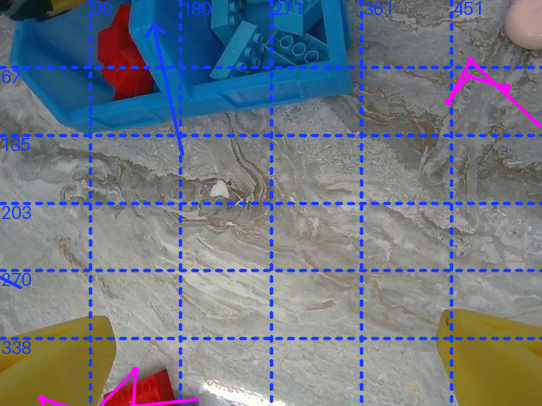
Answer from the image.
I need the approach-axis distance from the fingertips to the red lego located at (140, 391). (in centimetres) 13.2 centimetres
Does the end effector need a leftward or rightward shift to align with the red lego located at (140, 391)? left
